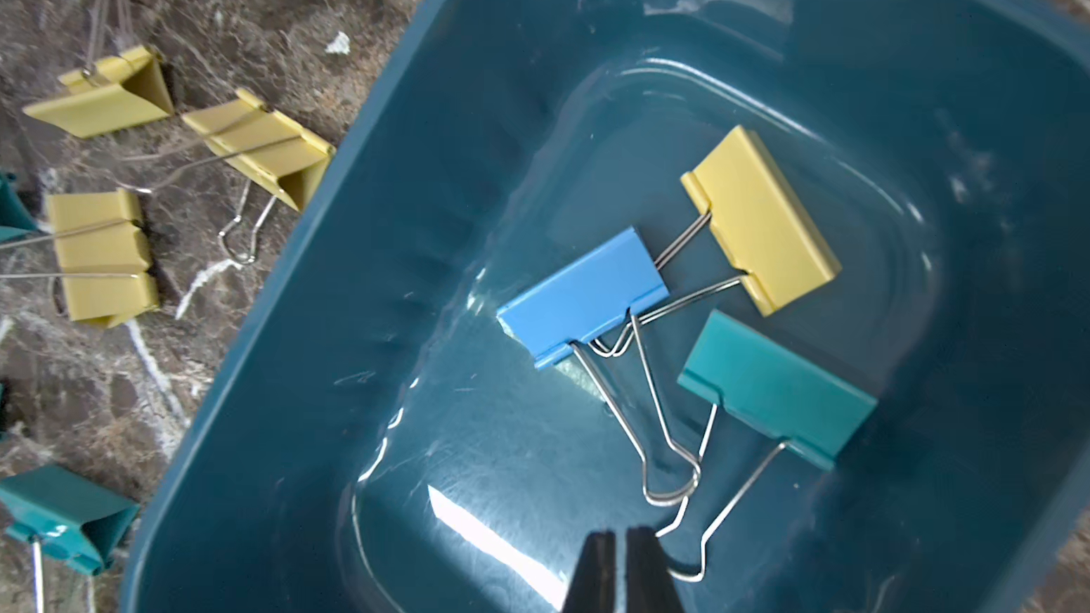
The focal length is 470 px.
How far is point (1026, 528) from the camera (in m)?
0.09
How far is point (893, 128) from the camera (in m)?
0.14
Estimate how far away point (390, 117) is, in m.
0.12
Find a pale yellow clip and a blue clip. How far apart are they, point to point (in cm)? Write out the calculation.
Pale yellow clip: pixel (105, 304), depth ~ 19.3 cm
Blue clip: pixel (578, 304), depth ~ 15.4 cm
Difference in the image plane ~ 19.6 cm
Depth difference = 19.3 - 15.4 = 3.9 cm
Straight-line distance = sqrt(difference in the image plane**2 + depth difference**2) = sqrt(19.6**2 + 3.9**2) = 20.0 cm
